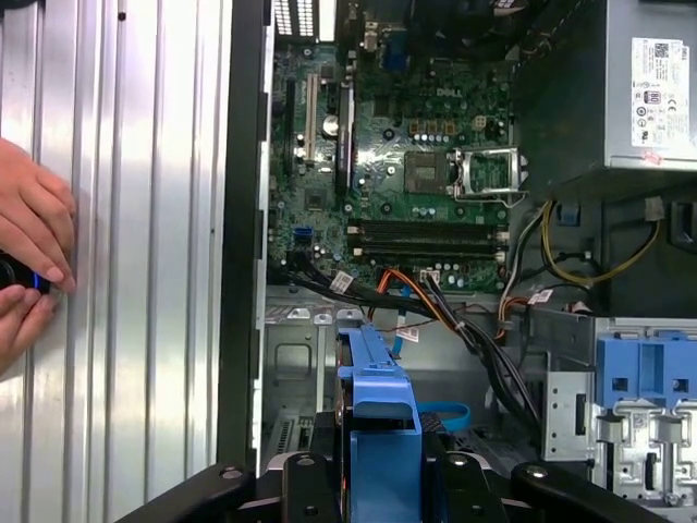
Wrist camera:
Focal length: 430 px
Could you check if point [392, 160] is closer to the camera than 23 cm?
Nope
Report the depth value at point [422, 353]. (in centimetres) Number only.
45.3
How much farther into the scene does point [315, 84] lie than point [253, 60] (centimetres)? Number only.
15.0
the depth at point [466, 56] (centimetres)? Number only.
38.9
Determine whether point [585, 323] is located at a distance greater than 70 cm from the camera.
Nope
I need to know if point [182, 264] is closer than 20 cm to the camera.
Nope
